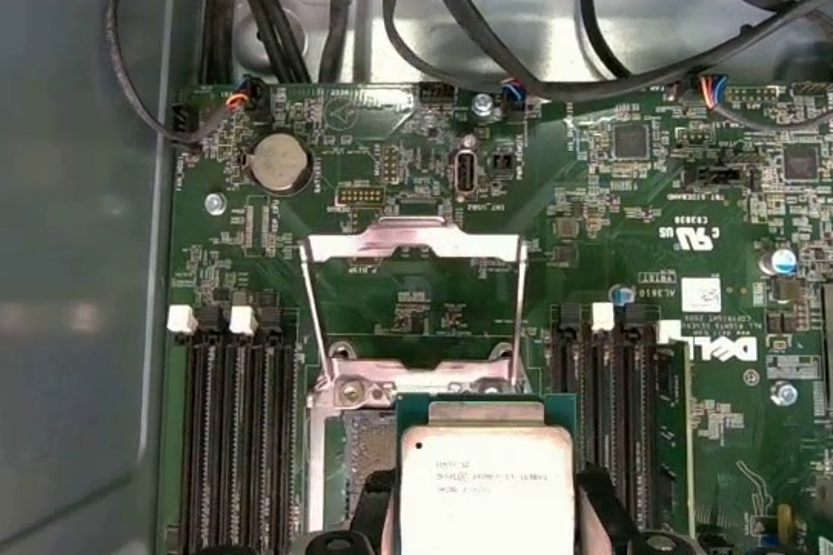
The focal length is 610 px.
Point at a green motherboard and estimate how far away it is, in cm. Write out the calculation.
Pixel: (689, 234)
Edge pixels: (192, 325), (824, 325)
Size in pixels = 824 - 192 = 632 px
Actual size: about 21.0 cm
Distance = focal length * actual size / size in pixels = 610 * 21.0 / 632 = 20.3 cm
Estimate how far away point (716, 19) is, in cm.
23.0
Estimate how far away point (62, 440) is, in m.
0.162
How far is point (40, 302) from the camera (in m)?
0.154
